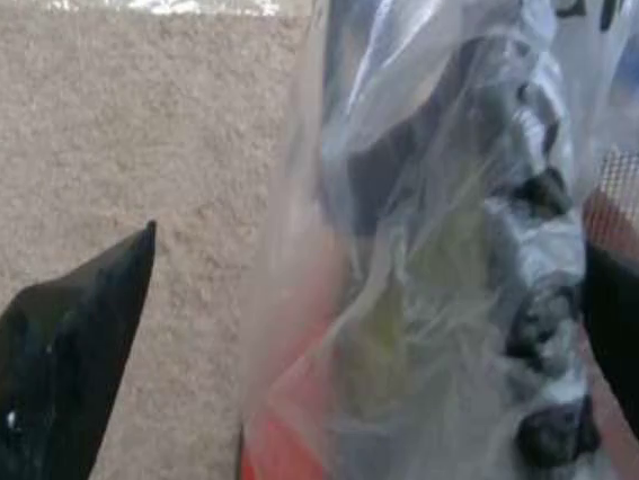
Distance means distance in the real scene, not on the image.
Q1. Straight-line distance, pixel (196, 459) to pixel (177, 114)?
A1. 17.0 centimeters.

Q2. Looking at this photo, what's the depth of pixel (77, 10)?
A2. 37.3 centimeters.

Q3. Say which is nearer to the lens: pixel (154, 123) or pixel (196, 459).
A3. Pixel (196, 459).

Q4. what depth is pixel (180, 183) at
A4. 36.2 centimeters.

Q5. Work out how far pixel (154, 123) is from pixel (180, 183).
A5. 3.6 centimeters.

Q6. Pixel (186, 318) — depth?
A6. 33.7 centimeters.

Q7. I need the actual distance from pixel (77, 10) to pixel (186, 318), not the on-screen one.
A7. 17.4 centimeters.

